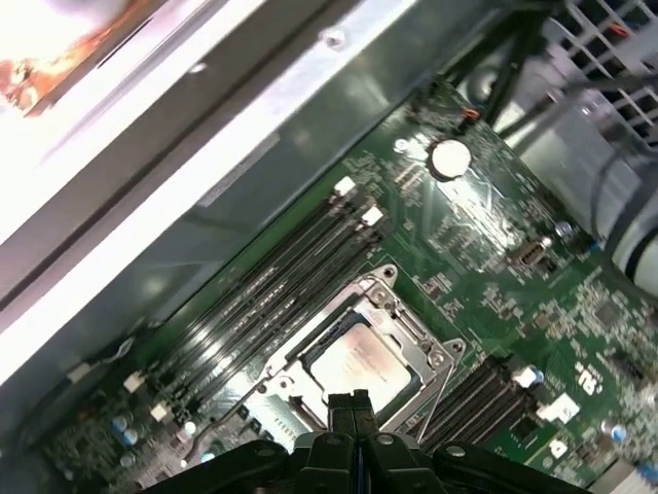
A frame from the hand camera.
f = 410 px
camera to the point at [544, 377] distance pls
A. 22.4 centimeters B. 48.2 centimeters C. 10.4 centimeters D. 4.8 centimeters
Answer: A
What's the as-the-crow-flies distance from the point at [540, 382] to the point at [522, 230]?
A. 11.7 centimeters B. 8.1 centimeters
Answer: B
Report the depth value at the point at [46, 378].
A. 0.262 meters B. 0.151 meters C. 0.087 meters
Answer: B
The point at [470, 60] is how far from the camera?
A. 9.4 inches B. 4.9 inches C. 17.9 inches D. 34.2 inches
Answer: A
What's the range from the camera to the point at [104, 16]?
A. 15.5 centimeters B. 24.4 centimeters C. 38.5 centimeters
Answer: B
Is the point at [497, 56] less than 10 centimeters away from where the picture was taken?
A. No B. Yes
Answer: A
